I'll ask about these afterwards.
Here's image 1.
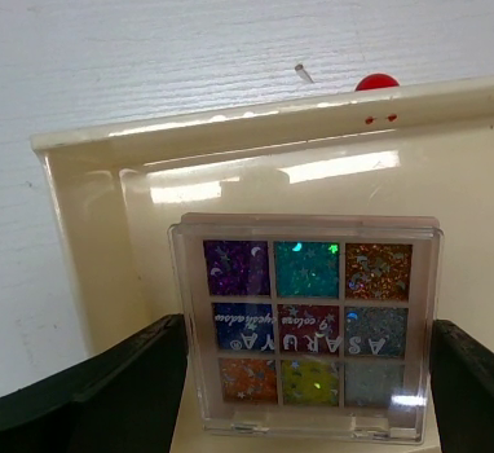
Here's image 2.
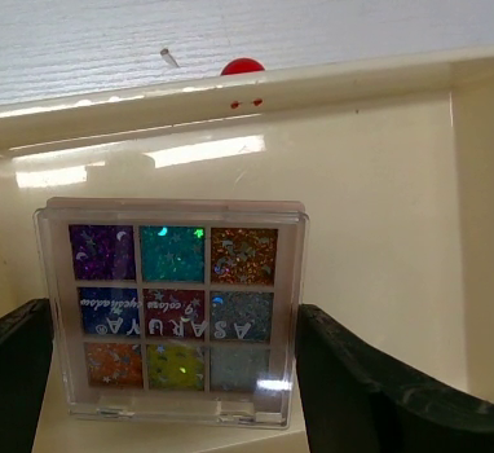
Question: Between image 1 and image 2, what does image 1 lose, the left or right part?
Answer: right

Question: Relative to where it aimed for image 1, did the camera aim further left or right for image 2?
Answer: right

